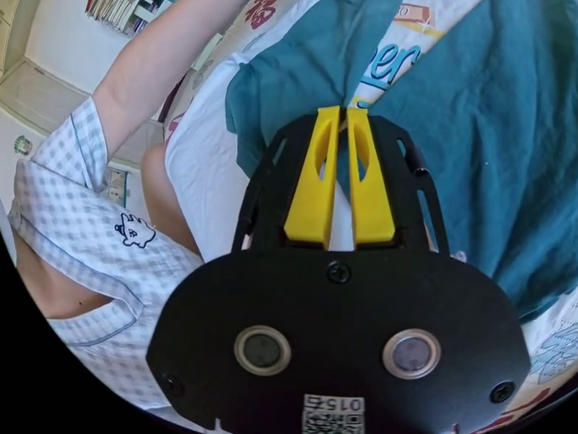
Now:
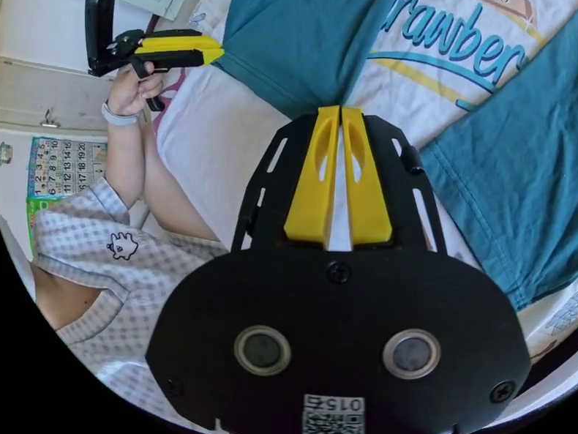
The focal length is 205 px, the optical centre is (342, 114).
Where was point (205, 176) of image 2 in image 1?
[192, 180]
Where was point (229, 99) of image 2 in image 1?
[217, 121]
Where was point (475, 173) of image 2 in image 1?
hidden
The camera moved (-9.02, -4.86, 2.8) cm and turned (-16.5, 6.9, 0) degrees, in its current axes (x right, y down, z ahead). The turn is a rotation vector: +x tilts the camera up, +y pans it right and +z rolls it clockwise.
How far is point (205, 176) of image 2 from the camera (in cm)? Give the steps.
Same point in image 1: (192, 180)
Lens distortion: too large to triangulate
Estimated depth ≈ 21.9 cm
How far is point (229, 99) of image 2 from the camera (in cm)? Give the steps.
Same point in image 1: (217, 121)
Lens distortion: too large to triangulate
Estimated depth ≈ 21.4 cm
